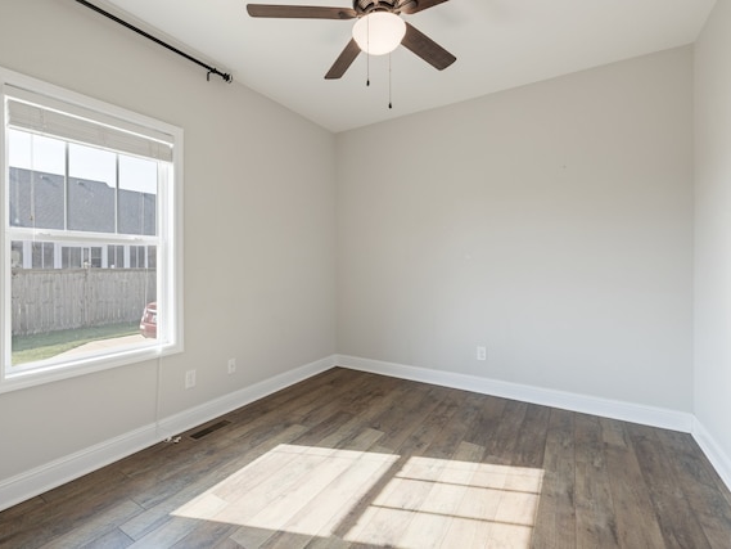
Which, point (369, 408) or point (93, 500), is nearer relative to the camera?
point (93, 500)

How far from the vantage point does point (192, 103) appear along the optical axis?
2643 mm

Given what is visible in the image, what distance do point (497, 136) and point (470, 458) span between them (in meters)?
2.70

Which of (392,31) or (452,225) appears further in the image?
(452,225)

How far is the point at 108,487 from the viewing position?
6.32 ft

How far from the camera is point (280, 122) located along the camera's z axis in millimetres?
3496

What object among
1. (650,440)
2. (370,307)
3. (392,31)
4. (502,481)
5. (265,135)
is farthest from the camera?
(370,307)

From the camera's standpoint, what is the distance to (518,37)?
2.55m

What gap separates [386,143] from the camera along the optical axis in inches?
156

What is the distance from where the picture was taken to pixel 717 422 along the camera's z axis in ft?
7.58

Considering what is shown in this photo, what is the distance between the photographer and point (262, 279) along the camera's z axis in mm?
3313

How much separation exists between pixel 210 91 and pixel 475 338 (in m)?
3.16

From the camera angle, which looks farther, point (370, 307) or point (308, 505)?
point (370, 307)

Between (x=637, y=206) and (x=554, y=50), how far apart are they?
1.33m

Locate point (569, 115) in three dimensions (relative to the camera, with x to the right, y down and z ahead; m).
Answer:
(1.69, -1.33, 3.05)

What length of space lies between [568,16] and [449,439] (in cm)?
291

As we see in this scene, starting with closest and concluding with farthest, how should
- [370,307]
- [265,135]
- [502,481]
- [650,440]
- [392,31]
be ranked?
[392,31] → [502,481] → [650,440] → [265,135] → [370,307]

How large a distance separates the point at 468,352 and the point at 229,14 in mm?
3304

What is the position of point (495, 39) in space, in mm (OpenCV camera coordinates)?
(907, -1654, 2559)

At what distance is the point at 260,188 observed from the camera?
10.7ft

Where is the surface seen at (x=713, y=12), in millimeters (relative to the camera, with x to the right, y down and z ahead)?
(2139, -1615, 2300)

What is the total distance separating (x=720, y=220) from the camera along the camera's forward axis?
7.42 feet

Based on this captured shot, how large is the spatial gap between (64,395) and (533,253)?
355 cm
